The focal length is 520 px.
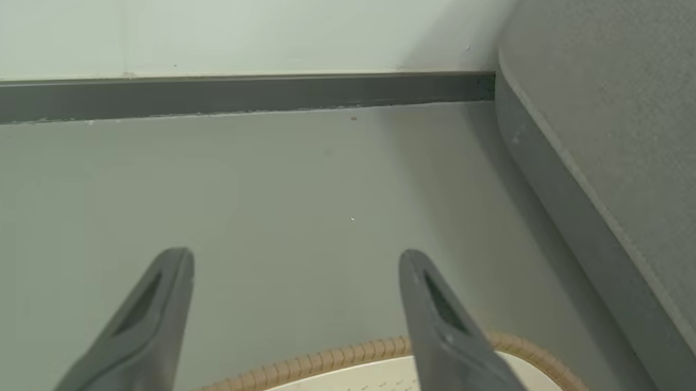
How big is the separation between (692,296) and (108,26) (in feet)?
1.750

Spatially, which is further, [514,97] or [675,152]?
[514,97]

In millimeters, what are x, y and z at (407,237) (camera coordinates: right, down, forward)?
(61, 45, 550)

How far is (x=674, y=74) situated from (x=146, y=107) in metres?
0.471

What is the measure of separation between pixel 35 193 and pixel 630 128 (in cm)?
52.1

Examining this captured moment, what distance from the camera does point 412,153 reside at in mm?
635

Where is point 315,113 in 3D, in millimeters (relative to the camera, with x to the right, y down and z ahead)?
(-39, -96, 624)

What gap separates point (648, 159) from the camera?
44.9cm

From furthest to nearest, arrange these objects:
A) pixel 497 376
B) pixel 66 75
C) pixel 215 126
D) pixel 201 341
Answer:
pixel 215 126
pixel 66 75
pixel 201 341
pixel 497 376

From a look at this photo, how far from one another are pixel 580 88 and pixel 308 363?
374 millimetres

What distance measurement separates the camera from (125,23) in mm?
458

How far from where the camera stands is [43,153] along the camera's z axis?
0.472 metres

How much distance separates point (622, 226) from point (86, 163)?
0.493 metres

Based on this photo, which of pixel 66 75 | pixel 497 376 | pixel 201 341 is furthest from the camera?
pixel 66 75

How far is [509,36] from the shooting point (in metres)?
0.583

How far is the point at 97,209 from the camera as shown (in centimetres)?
45.4

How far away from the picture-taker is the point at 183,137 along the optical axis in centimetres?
54.0

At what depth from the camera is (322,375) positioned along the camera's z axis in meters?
0.290

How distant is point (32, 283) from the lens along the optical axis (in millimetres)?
393

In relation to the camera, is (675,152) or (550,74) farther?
(550,74)

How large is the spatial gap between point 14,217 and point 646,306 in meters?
0.555

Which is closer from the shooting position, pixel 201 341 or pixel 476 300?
pixel 201 341

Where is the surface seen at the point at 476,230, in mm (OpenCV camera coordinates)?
(140, 40, 590)
